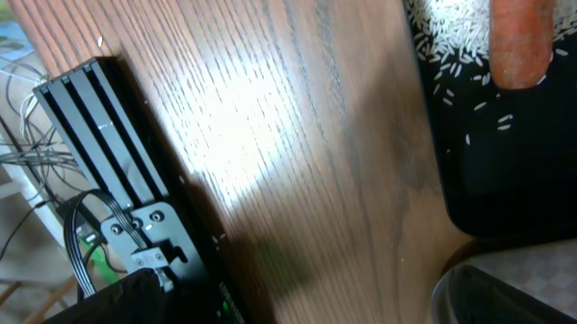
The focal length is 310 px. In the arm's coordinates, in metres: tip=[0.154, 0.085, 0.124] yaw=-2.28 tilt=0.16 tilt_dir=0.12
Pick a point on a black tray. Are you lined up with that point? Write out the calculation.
Black tray: pixel (524, 178)
Going straight down, the gripper lands at: (324, 155)
Gap right in the picture ≈ 0.134 m
Gap up in the picture ≈ -0.007 m
Picture right, in the arm's axes = (cos(yaw), sin(yaw)) = (cos(-2.28), sin(-2.28)) = (-0.651, -0.759)
Picture up, in the arm's axes = (-sin(yaw), cos(yaw)) = (0.759, -0.651)
Move = gap right × picture right + gap up × picture up = 0.134 × (-0.651, -0.759) + (-0.007) × (0.759, -0.651) = (-0.093, -0.097) m
Target = tip + move = (0.154, 0.085) + (-0.093, -0.097) = (0.061, -0.012) m
Length of the move = √((-0.093)² + (-0.097)²) = 0.134 m
Lined up (within 0.02 m)? 0.134 ≥ 0.02, so no
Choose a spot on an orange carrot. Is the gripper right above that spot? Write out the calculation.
Orange carrot: pixel (522, 17)
Going straight down, the gripper lands at: (324, 155)
Gap right in the picture ≈ 0.098 m
Gap up in the picture ≈ 0.087 m
Picture right, in the arm's axes = (cos(yaw), sin(yaw)) = (cos(-2.28), sin(-2.28)) = (-0.651, -0.759)
Picture up, in the arm's axes = (-sin(yaw), cos(yaw)) = (0.759, -0.651)
Move = gap right × picture right + gap up × picture up = 0.098 × (-0.651, -0.759) + 0.087 × (0.759, -0.651) = (0.002, -0.131) m
Target = tip + move = (0.154, 0.085) + (0.002, -0.131) = (0.156, -0.046) m
Length of the move = √(0.002² + (-0.131)²) = 0.131 m
Lined up (within 0.02 m)? 0.131 ≥ 0.02, so no
